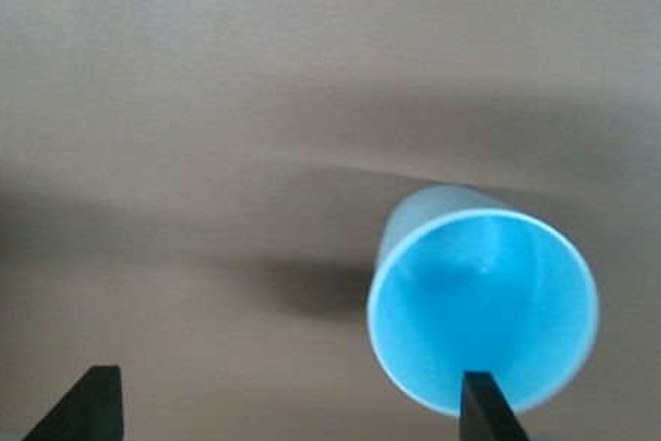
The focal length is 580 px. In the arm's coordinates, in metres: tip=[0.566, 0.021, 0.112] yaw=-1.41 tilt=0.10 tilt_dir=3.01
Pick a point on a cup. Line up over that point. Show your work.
Cup: at (484, 299)
Going straight down, the gripper lands at: (314, 266)
Offset right in the image ~ 0.080 m
Offset up in the image ~ -0.013 m
Image right, in the arm's axes = (cos(yaw), sin(yaw)) = (cos(-1.41), sin(-1.41)) = (0.160, -0.987)
Image up, in the arm's axes = (-sin(yaw), cos(yaw)) = (0.987, 0.160)
Move = offset right * image right + offset up * image up = 0.080 * (0.160, -0.987) + (-0.013) * (0.987, 0.160) = (0.000, -0.081) m
Target = tip + move = (0.566, 0.021) + (0.000, -0.081) = (0.566, -0.060) m
Distance to move = sqrt(0.000**2 + (-0.081)**2) = 0.081 m
Lined up to begin with (within 0.02 m)? 0.081 >= 0.02, so no
